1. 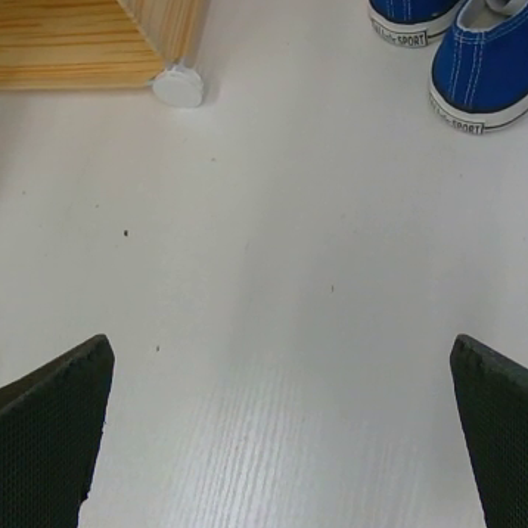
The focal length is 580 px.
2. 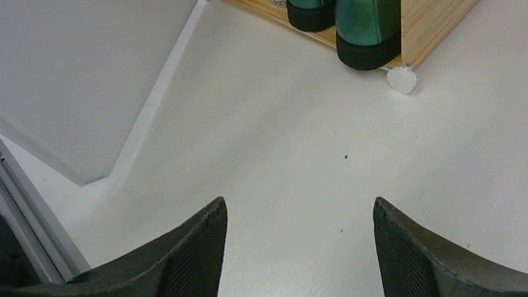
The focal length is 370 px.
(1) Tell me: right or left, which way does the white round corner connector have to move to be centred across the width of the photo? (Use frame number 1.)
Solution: right
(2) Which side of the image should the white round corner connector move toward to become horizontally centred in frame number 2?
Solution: left
